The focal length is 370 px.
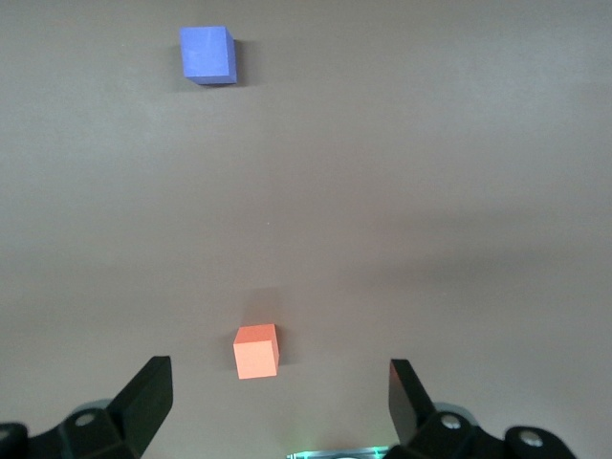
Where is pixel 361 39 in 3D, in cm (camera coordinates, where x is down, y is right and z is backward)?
(-27.6, 7.7, -53.0)

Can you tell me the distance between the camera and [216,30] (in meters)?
0.468

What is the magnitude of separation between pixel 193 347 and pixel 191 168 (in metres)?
0.307

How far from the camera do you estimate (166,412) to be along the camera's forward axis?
0.491ft

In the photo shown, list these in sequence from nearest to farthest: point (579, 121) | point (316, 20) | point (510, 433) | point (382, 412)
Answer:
point (510, 433), point (316, 20), point (579, 121), point (382, 412)

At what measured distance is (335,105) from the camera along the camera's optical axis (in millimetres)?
550

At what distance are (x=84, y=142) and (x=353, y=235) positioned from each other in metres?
0.437

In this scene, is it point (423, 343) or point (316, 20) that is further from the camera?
point (423, 343)

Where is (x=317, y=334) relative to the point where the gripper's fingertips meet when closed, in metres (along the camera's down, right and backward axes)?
(0.118, 0.027, -0.474)

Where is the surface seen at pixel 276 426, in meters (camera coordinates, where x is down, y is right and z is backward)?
(0.363, -0.058, -0.681)

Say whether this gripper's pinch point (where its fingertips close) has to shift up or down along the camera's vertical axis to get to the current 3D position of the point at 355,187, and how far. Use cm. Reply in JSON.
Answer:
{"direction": "up", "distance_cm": 12.7}

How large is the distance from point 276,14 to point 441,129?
29.3 centimetres

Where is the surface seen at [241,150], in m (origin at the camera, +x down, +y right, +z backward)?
(-0.122, -0.102, -0.563)

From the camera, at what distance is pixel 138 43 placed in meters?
0.525

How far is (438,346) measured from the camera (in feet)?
2.125

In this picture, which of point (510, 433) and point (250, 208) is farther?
point (250, 208)

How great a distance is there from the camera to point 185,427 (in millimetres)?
678

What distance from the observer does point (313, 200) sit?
583mm

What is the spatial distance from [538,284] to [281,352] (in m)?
0.455

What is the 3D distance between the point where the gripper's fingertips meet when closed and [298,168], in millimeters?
436

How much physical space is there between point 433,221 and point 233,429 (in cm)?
52.0

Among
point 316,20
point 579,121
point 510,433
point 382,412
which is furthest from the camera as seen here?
point 382,412

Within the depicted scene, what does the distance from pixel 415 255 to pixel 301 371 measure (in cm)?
28.4

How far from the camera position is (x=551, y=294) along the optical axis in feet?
2.063

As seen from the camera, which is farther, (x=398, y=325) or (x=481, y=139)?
(x=398, y=325)

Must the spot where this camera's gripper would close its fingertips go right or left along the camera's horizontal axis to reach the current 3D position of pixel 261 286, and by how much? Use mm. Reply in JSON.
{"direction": "left", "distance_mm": 67}

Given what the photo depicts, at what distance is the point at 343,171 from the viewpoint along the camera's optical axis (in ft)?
1.882
